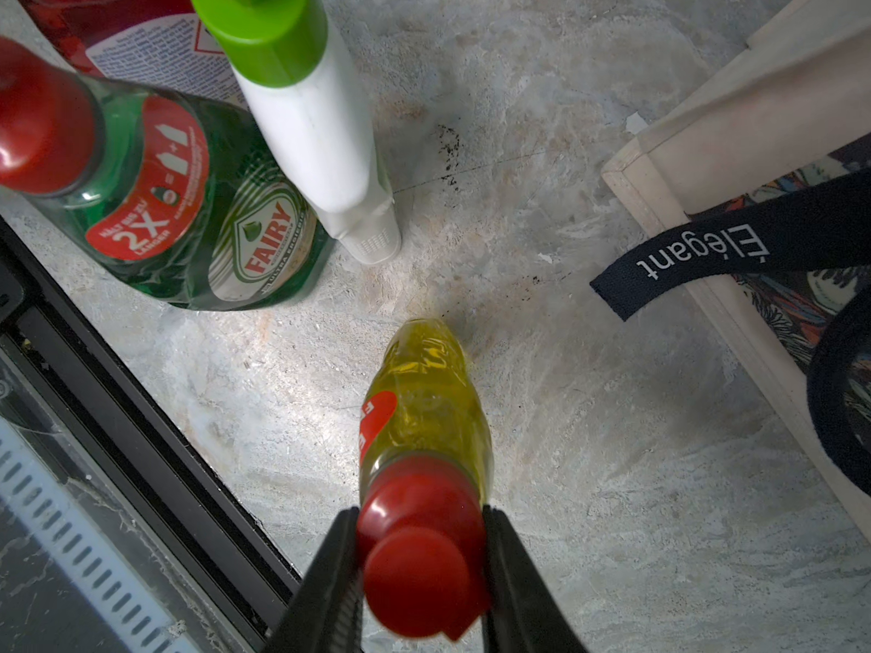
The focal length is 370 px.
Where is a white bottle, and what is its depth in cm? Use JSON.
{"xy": [278, 38], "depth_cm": 9.0}
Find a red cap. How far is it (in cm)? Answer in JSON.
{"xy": [0, 111], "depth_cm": 7.4}
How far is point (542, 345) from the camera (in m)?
0.28
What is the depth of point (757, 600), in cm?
27.9
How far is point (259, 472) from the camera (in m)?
0.28
